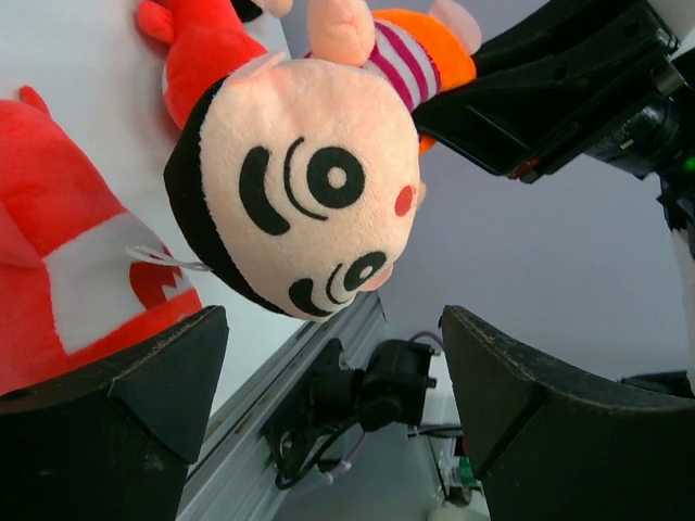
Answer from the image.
* **the surface at (x=444, y=295) z distance from camera (metres):** 0.748
* **the surface at (x=164, y=70) range from camera (metres):** 0.350
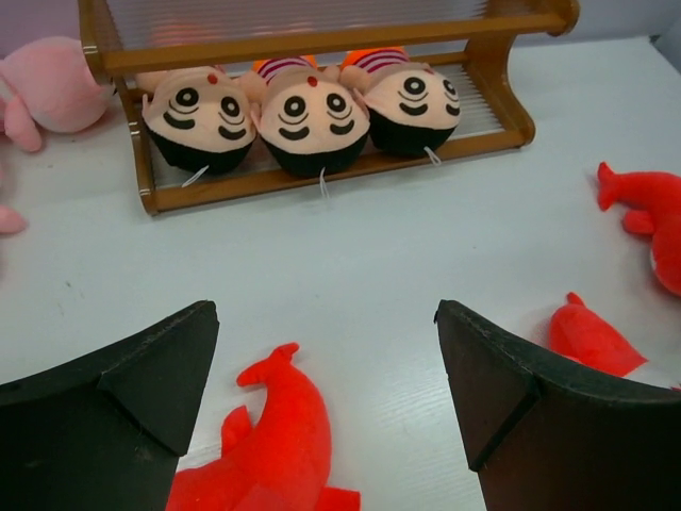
* **the surface at (x=388, y=61) z distance from camera (metres):** 0.483
* **the surface at (x=187, y=91) range from camera (metres):** 0.400
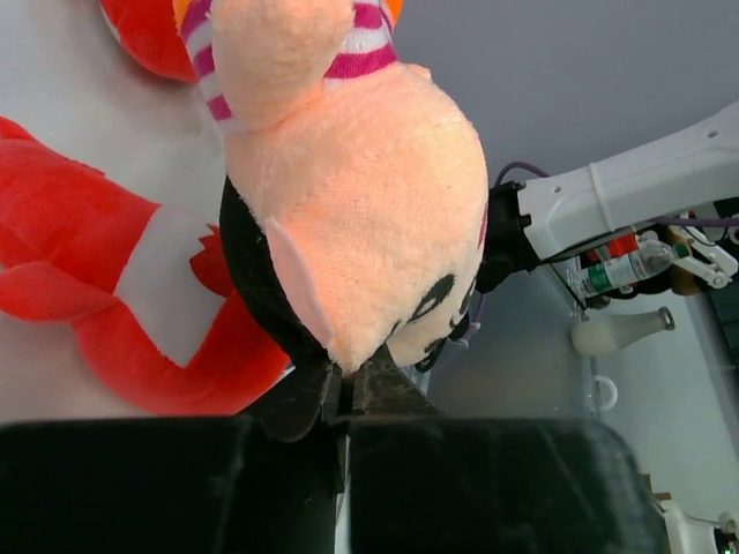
* **the surface at (x=92, y=338) z distance from camera (metres):** 0.208
* **the surface at (x=266, y=129) range from camera (metres):** 0.108
